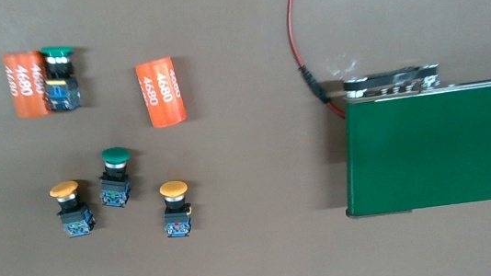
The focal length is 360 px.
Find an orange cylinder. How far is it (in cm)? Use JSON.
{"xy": [158, 81], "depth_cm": 43.1}
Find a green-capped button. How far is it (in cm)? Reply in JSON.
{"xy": [115, 156], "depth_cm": 48.0}
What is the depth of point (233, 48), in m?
0.458
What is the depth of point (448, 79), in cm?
47.1
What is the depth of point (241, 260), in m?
0.566
